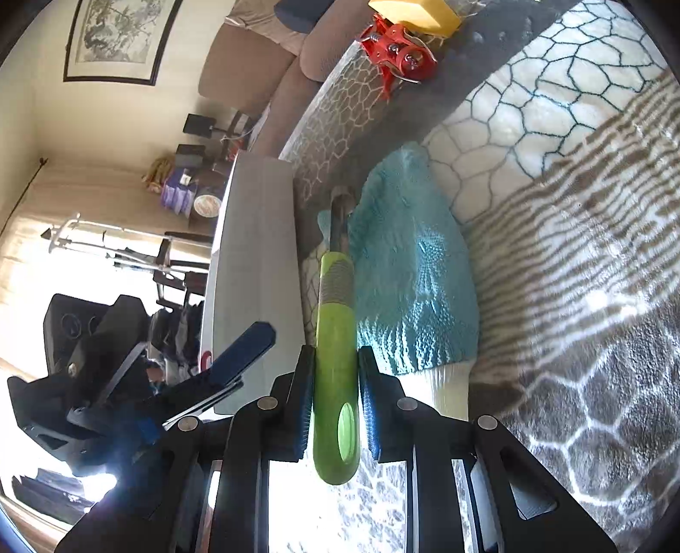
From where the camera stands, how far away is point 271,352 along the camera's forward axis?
269 millimetres

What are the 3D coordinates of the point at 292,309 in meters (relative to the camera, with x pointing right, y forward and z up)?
(-0.057, 0.315, -0.039)

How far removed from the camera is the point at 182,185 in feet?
5.583

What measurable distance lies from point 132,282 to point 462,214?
1.904m

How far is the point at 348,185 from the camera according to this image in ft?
1.033

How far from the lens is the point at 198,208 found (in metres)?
1.784

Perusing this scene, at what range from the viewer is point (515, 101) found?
0.430 feet

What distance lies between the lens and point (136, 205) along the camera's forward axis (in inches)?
62.37

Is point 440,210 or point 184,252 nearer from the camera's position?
point 440,210

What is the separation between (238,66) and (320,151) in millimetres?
1323

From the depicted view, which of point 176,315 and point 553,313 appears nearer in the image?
point 553,313

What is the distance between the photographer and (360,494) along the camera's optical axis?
188mm

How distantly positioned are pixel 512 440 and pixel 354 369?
0.252ft

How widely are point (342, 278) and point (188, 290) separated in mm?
1190

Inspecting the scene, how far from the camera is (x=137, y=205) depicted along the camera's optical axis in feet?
5.224

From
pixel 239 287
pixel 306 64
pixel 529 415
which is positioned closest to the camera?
pixel 529 415

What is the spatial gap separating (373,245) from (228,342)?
171 millimetres

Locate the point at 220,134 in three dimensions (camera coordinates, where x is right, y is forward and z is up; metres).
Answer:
(-0.877, 1.624, 1.056)

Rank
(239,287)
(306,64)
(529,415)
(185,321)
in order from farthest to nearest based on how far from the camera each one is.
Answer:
(185,321)
(306,64)
(239,287)
(529,415)

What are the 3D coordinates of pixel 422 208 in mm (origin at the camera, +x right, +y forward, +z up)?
(59, 180, 49)

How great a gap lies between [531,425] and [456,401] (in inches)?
2.01

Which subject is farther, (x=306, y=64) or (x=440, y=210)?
(x=306, y=64)

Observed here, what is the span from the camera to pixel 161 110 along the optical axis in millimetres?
1344
